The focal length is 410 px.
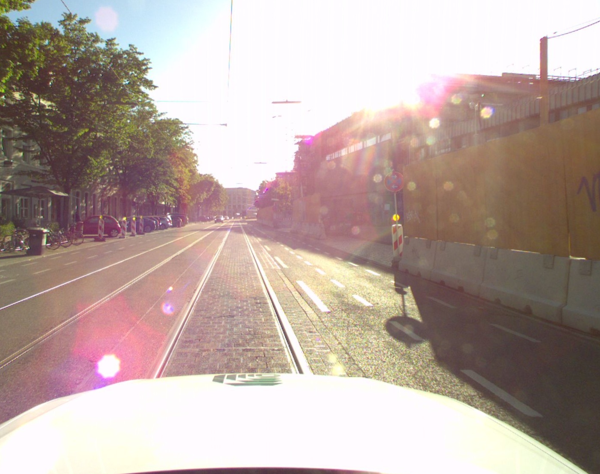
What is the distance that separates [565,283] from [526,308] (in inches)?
32.5

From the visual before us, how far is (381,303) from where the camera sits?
7747 mm

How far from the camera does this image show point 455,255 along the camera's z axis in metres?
9.93

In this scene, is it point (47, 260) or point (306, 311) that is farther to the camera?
point (47, 260)

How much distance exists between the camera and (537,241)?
744 cm

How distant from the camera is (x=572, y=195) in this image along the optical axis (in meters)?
6.65

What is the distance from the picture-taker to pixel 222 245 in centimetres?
2104

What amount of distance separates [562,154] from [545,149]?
0.35 meters

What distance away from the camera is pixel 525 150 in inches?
296

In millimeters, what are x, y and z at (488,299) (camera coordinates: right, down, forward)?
(3453, 1143, 8521)

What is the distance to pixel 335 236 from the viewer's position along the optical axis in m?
29.0

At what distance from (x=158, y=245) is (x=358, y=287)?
13236mm

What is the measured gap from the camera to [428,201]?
36.7 feet

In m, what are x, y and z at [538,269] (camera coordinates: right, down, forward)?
(3.76, 0.49, 7.40)

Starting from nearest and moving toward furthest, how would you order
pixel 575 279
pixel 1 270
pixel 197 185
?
pixel 575 279, pixel 1 270, pixel 197 185

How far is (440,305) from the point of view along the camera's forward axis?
25.7 ft

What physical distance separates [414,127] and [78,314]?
5793 centimetres

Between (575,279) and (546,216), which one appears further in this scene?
(546,216)

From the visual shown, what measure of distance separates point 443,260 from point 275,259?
590cm

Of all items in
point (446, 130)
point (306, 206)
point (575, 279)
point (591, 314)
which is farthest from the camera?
point (446, 130)

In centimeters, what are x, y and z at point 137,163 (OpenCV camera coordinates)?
(-1610, -712, 3824)

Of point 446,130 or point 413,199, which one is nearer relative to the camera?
point 413,199

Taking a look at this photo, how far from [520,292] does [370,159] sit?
6284 centimetres
